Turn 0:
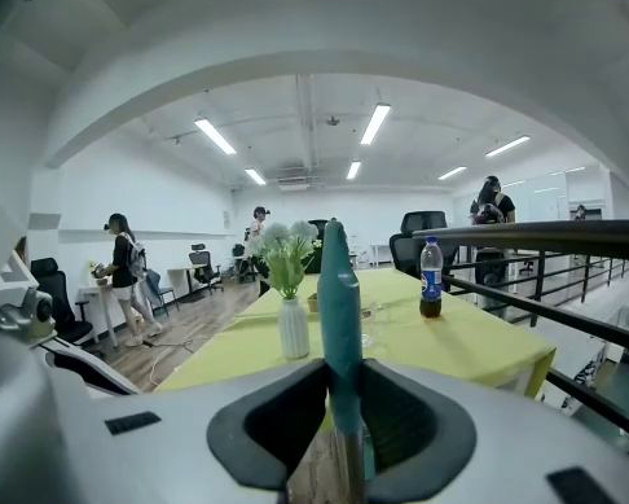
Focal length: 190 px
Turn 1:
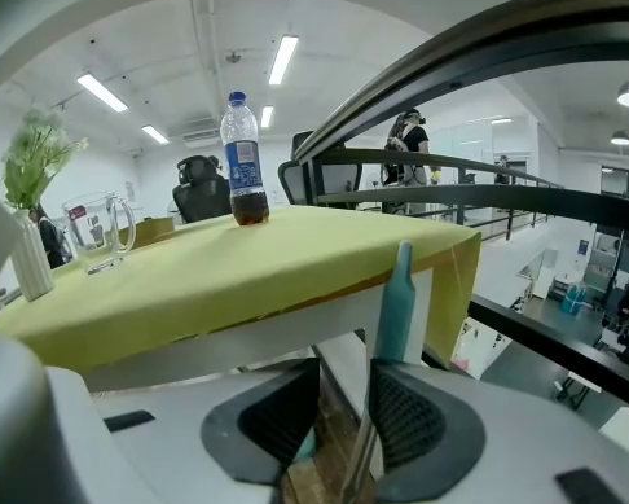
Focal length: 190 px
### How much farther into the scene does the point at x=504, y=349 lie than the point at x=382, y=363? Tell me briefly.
Roughly 228 cm farther from the camera.

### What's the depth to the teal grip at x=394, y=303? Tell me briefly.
Approximately 11 cm.

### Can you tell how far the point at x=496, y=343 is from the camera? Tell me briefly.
It's roughly 236 cm from the lens.

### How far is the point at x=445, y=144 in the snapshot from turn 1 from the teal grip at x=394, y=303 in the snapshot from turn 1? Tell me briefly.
Best guess: 555 cm.

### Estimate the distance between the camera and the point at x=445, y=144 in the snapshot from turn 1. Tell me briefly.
Approximately 382 cm.

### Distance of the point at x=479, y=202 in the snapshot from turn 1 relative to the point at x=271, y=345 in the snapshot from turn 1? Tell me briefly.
I'd say 29 cm.

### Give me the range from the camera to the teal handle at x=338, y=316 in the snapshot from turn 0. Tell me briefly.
About 9 cm.

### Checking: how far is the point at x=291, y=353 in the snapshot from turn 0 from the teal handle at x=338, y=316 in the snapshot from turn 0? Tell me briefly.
Best guess: 34 cm.

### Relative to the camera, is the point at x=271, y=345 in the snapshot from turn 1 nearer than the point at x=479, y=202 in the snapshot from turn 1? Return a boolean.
True

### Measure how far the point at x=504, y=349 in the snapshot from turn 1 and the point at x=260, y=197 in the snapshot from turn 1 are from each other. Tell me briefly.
About 455 cm.

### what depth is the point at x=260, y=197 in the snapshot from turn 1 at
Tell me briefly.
33 cm or so.

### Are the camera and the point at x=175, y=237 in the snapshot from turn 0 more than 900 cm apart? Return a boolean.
False

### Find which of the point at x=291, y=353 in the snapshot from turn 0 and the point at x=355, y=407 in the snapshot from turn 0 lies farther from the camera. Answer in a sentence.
The point at x=291, y=353 in the snapshot from turn 0 is farther.

